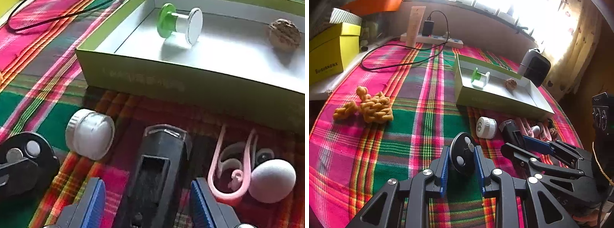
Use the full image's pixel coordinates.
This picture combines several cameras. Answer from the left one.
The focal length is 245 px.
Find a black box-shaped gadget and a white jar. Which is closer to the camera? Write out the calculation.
Black box-shaped gadget: pixel (153, 186), depth ≈ 10.9 cm
White jar: pixel (90, 135), depth ≈ 13.1 cm
Comparison: 10.9 < 13.1
Closer: black box-shaped gadget
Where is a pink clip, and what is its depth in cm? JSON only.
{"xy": [230, 170], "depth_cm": 12.0}
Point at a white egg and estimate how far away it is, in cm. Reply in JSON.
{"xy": [272, 180], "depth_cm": 10.3}
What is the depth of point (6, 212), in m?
0.129
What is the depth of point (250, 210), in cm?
11.3
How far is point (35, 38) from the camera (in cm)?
26.6
